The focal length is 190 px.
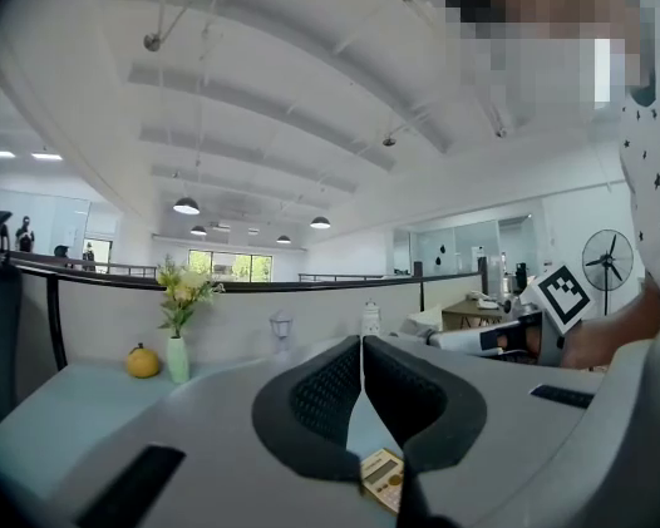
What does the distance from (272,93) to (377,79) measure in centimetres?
159.8

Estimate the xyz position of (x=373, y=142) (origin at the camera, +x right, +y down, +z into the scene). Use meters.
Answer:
(0.828, -2.471, 3.293)

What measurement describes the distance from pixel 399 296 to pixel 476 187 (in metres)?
3.25

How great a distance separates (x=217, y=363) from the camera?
0.56 meters

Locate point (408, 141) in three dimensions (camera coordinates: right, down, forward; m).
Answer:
(1.516, -2.451, 3.079)

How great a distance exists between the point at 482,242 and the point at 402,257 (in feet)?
7.60

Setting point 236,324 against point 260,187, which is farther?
point 260,187

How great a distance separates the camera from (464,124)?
227.0 cm

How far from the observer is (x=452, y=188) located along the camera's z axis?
3.15 meters

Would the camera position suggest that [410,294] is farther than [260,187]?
No

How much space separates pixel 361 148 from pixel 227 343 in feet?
13.54

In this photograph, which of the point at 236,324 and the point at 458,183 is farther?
the point at 458,183

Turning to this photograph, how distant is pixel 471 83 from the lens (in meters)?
1.32

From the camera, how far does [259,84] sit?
2037 millimetres

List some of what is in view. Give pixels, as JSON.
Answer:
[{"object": "calculator", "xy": [384, 478]}]

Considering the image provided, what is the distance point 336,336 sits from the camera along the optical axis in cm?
83.8

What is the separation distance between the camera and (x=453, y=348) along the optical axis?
0.18 meters

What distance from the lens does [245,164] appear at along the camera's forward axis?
12.989ft
